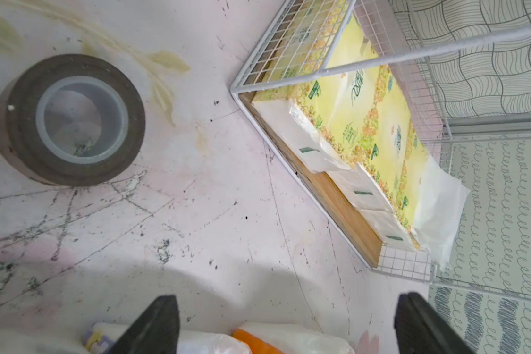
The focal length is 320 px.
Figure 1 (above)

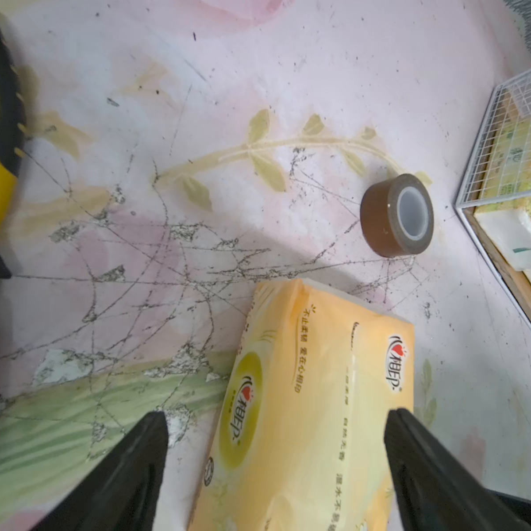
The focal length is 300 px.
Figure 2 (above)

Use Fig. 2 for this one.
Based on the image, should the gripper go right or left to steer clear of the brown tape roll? Left.
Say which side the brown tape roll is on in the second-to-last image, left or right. Left.
